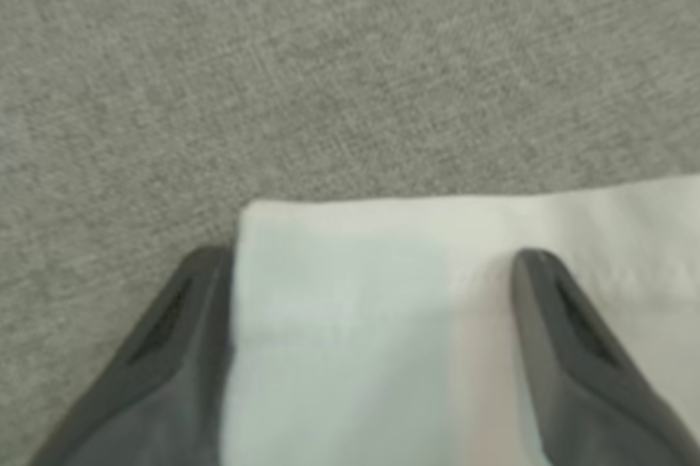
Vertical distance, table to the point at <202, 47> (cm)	0
